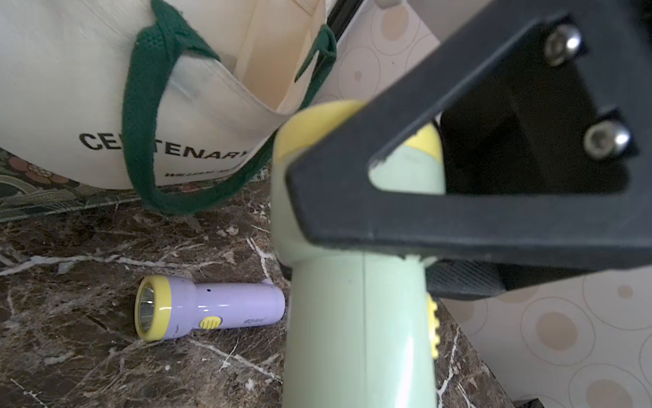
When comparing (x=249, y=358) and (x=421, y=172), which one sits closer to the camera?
(x=421, y=172)

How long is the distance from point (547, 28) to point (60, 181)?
0.299 m

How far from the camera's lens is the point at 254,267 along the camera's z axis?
1.308 ft

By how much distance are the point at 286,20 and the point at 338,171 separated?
1.165 feet

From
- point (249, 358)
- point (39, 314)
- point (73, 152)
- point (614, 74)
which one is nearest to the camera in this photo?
point (614, 74)

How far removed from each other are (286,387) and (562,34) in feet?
0.298

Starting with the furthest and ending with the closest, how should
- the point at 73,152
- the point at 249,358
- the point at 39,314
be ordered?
the point at 249,358 > the point at 39,314 > the point at 73,152

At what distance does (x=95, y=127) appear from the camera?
8.93 inches

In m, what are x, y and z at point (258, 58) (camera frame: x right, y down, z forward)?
(-0.073, -0.149, 0.422)

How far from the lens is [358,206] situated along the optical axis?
67mm

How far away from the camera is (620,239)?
6.0 cm

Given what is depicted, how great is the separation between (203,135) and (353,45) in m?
0.594

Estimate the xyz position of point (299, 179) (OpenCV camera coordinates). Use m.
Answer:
(-0.005, -0.004, 0.069)

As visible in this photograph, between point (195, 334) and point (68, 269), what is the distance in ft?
0.345

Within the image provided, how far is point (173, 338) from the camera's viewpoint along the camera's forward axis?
303 mm

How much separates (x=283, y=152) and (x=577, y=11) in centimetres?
6.8

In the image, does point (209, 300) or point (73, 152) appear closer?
point (73, 152)

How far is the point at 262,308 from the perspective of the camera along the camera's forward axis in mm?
328

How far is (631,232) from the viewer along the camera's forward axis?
6.0cm

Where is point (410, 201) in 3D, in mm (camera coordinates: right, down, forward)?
(16, 0, 67)

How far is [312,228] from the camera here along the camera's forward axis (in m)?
0.066

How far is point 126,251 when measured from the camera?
13.00 inches

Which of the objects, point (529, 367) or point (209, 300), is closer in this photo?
point (209, 300)
